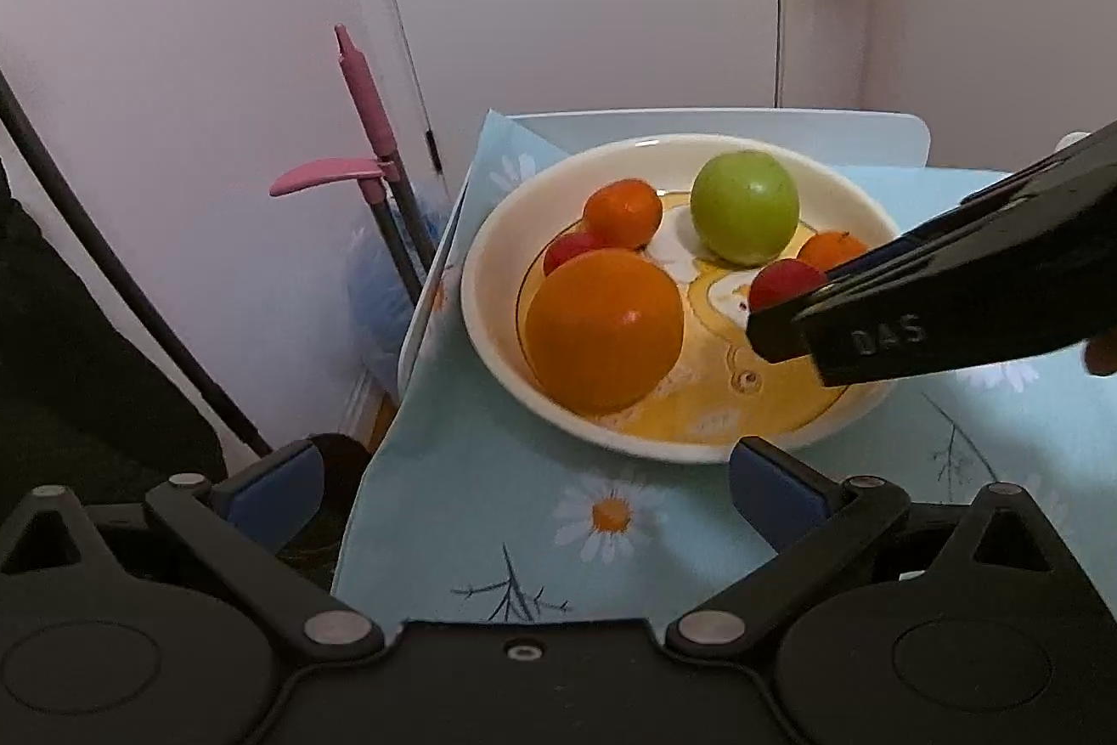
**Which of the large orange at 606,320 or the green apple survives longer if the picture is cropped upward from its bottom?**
the green apple

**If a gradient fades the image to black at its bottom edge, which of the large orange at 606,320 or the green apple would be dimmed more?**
the large orange

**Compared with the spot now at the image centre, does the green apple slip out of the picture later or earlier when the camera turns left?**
earlier

